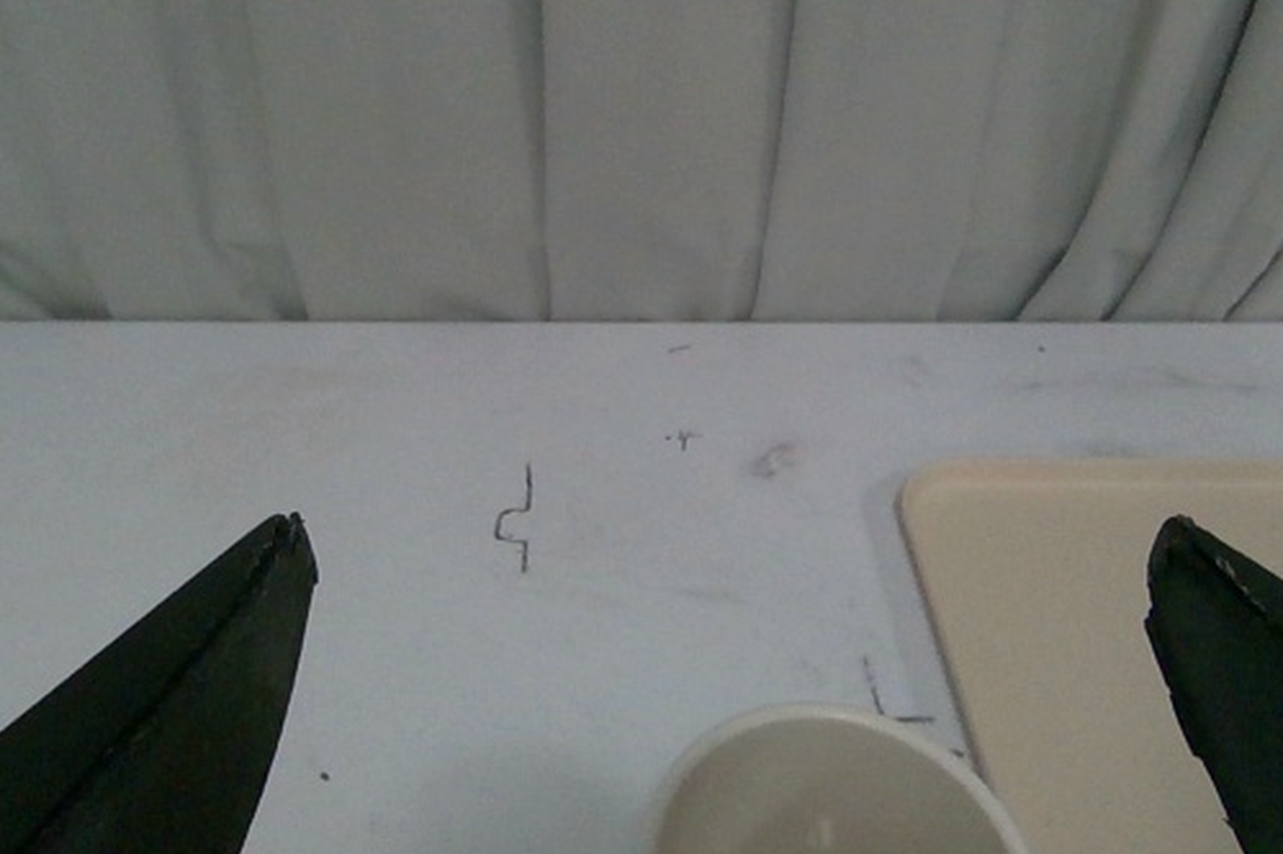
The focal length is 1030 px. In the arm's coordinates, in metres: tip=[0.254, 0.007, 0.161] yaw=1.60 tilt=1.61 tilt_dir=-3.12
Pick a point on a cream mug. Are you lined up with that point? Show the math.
Cream mug: pixel (836, 819)
Going straight down, the gripper lands: below the picture
Gap right in the picture ≈ 0.062 m
Gap up in the picture ≈ 0.118 m
Picture right, in the arm's axes = (cos(yaw), sin(yaw)) = (cos(1.60), sin(1.60)) = (-0.029, 1.000)
Picture up, in the arm's axes = (-sin(yaw), cos(yaw)) = (-1.000, -0.029)
Move = gap right × picture right + gap up × picture up = 0.062 × (-0.029, 1.000) + 0.118 × (-1.000, -0.029) = (-0.120, 0.059) m
Target = tip + move = (0.254, 0.007) + (-0.120, 0.059) = (0.134, 0.066) m
Distance to move = √((-0.120)² + 0.059²) = 0.134 m
Lined up (within 0.02 m)? 0.134 ≥ 0.02, so no
